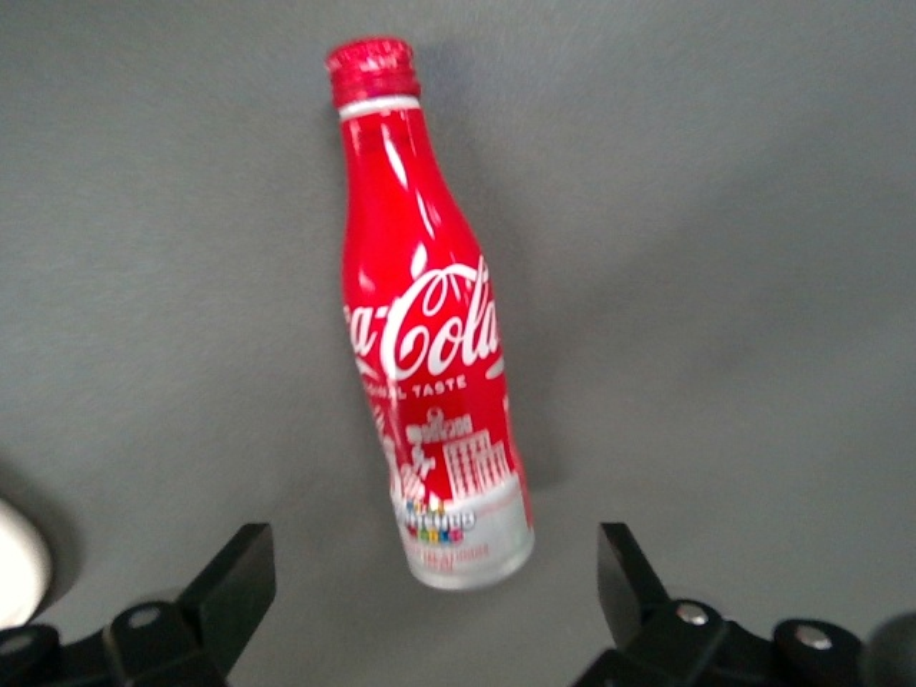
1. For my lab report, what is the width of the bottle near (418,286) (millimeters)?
Somewhere near 46 mm.
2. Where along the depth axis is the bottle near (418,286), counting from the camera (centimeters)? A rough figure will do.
That's 16 cm.
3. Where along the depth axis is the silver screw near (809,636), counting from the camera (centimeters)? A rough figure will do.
9 cm.
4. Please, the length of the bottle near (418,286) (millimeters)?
172 mm end to end.
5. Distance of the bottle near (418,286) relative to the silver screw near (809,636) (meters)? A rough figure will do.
Approximately 0.12 m.
